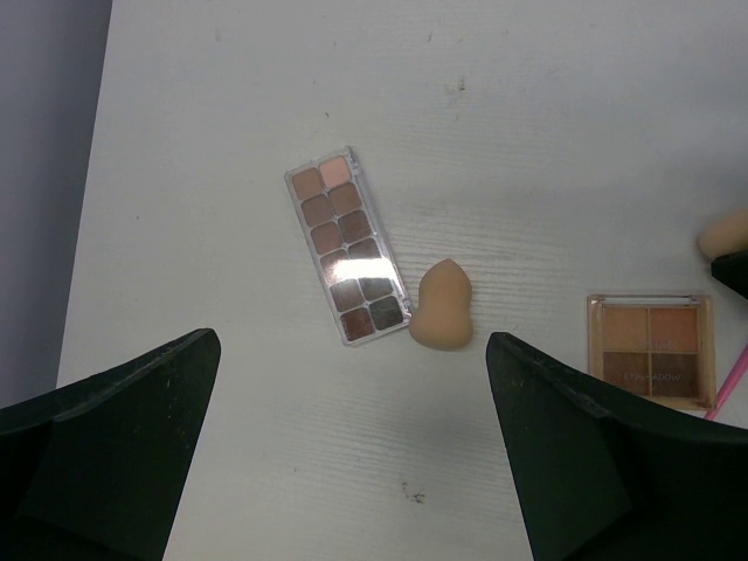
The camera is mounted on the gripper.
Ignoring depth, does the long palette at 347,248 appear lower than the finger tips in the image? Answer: no
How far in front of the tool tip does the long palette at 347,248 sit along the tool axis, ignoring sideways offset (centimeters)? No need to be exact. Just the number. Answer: 14
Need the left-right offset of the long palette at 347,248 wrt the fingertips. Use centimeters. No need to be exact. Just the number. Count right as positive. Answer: -1
